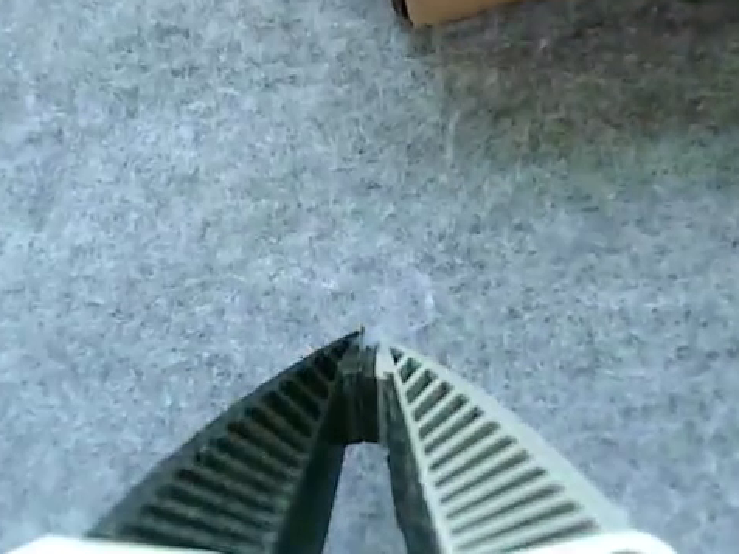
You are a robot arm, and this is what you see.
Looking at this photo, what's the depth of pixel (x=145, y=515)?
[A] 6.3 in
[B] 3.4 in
[B]
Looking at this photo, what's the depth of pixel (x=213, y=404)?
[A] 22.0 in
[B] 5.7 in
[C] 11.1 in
[B]
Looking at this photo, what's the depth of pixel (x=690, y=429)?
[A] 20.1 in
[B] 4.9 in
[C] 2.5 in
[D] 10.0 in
[B]
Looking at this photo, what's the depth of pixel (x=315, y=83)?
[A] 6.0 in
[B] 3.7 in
[A]
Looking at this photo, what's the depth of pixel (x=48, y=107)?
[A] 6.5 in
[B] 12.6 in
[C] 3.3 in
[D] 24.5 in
[A]
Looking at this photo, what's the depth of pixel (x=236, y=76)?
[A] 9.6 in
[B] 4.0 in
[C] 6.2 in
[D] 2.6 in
[C]
